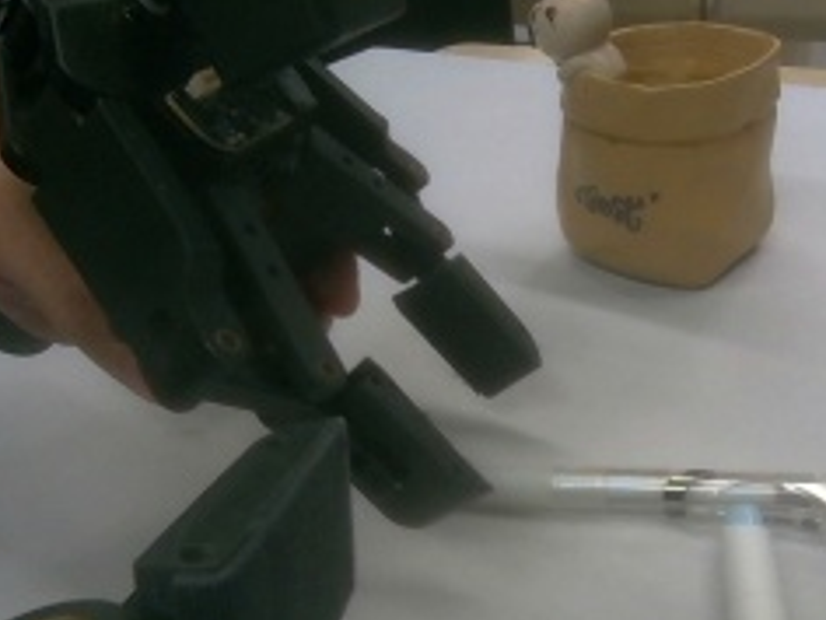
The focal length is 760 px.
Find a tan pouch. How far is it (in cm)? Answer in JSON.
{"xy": [670, 127], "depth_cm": 25.2}
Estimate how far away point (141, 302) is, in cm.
14.6
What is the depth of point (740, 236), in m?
0.284
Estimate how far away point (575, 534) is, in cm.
20.6
